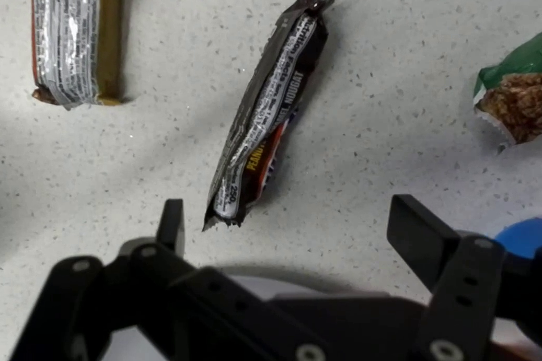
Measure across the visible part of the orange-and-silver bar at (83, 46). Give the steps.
Real span ≈ 4.6 cm
Endpoints: (32, 47), (121, 46)
Span in the image = √((121 − 32)² + (47 − 46)²) = 89 px
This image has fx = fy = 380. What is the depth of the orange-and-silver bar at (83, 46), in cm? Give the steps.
Depth = focal length × real span ÷ span in the image = 380 × 4.6 ÷ 89 = 19.6 cm
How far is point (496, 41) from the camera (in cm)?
20.2
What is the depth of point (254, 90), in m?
0.20
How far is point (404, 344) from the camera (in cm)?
8.2
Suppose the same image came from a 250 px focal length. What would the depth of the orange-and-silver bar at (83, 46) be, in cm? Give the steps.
Depth = focal length × real span ÷ span in the image = 250 × 4.6 ÷ 89 = 12.9 cm
